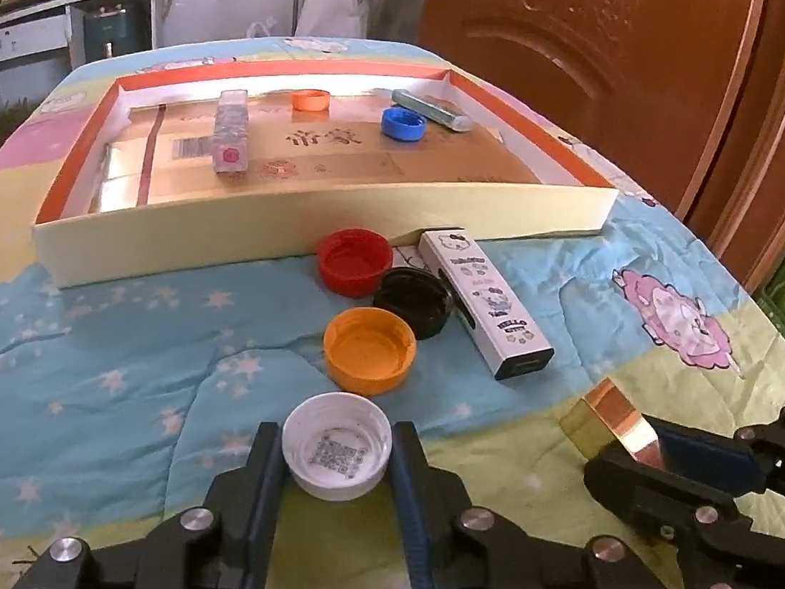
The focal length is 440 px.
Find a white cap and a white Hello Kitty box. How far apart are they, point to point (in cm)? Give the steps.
White cap: at (336, 436), depth ≈ 12.1 cm
White Hello Kitty box: at (508, 336), depth ≈ 15.2 cm
Gap across the image ≈ 6.8 cm
Depth gap = 15.2 − 12.1 = 3.1 cm
Total distance = √(gap across the image² + depth gap²) = √(6.8² + 3.1²) = 7.5 cm
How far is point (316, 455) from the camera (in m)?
0.12
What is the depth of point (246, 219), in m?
0.17
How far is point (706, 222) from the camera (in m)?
0.47
